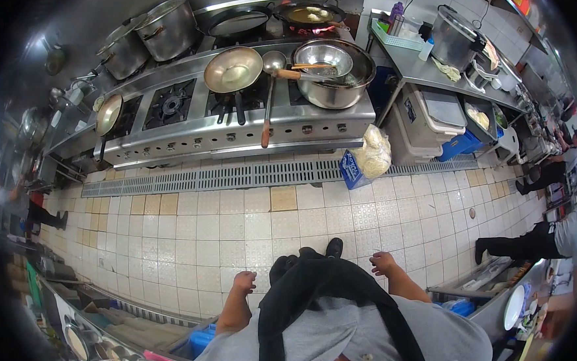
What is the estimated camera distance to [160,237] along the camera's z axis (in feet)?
4.600

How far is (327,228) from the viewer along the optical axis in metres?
1.400

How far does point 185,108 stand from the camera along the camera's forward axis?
894 mm

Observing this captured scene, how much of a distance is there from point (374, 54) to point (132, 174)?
251.8 centimetres

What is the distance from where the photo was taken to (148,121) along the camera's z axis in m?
0.855

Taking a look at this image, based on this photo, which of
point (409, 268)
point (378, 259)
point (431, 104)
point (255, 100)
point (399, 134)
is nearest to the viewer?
point (378, 259)

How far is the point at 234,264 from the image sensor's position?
1321 millimetres

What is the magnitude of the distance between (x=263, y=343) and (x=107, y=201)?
2.273 meters

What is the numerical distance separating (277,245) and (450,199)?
1601 millimetres

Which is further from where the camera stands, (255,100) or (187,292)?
(187,292)

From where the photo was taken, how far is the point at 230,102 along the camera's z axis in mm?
831

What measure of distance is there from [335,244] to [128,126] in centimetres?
153.4

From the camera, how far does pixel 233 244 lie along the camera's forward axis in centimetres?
139.7

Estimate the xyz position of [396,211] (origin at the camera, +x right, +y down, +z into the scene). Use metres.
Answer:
(0.845, 0.248, 1.414)

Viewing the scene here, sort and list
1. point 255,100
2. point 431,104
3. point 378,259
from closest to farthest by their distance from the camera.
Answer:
point 378,259
point 255,100
point 431,104

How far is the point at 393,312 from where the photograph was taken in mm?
205

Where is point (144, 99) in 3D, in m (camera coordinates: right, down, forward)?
(-0.871, -0.480, 0.914)

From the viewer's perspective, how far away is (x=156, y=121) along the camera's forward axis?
0.845 meters

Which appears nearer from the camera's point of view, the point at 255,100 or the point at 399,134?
the point at 255,100

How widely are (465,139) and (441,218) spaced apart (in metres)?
0.709

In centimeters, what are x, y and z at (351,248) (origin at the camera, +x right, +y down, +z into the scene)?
(44.6, 48.3, 133.5)

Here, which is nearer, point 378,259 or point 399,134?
point 378,259

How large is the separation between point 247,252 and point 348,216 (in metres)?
0.781
